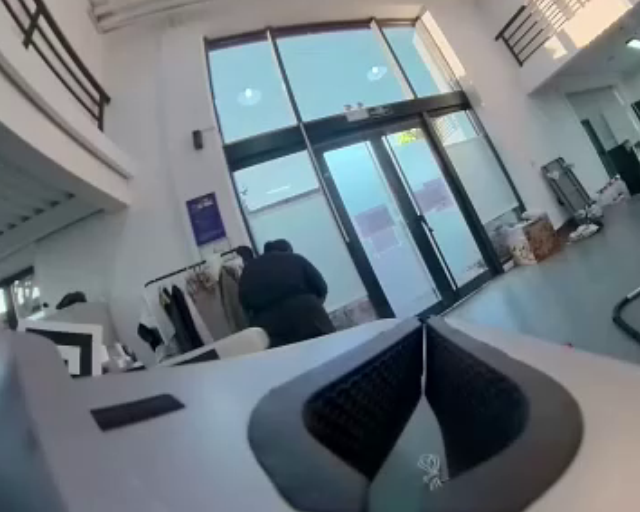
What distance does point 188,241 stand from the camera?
113.71 inches

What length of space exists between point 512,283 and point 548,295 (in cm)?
90.2

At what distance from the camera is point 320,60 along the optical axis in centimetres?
335.6

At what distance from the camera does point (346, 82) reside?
3352 millimetres

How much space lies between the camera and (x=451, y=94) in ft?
10.76

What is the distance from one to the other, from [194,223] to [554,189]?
183.41 inches

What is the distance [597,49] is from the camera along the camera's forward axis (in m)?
1.73

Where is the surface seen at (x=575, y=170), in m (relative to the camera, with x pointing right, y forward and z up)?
(4.035, 2.962, 1.188)

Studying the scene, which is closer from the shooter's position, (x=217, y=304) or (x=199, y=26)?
(x=217, y=304)

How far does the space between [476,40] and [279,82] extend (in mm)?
3324

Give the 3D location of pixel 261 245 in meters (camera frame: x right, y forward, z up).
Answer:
(-0.650, 3.206, 0.110)

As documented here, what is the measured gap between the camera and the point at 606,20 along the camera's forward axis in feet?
4.16

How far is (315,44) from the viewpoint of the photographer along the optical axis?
3370 mm

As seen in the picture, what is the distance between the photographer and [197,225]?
9.527ft

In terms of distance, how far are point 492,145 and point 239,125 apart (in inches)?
140.74

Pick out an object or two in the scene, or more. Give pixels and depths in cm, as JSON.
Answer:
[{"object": "black hose", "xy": [626, 315], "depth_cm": 92.2}]

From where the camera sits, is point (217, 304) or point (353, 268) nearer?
point (217, 304)
